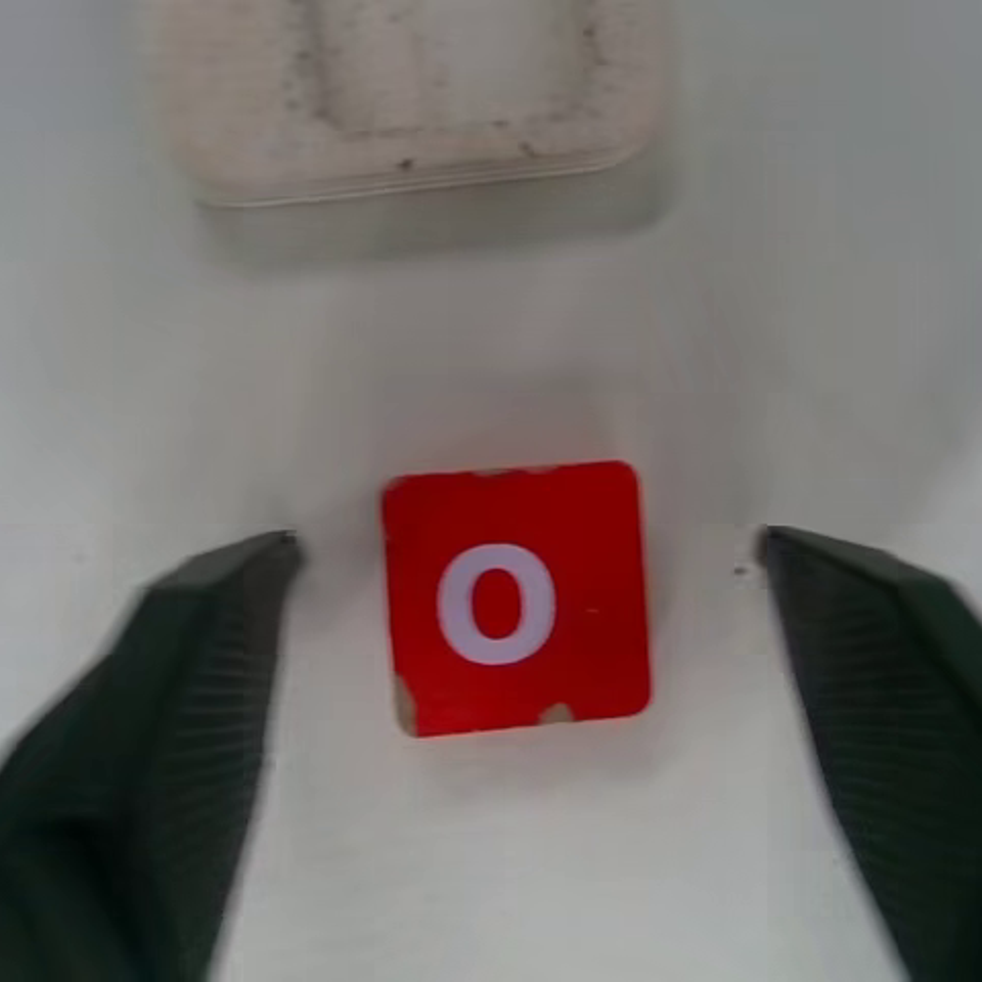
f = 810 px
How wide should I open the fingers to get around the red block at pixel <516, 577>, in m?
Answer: Best guess: 0.031 metres.
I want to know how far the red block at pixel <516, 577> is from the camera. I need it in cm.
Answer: 9.7 centimetres.
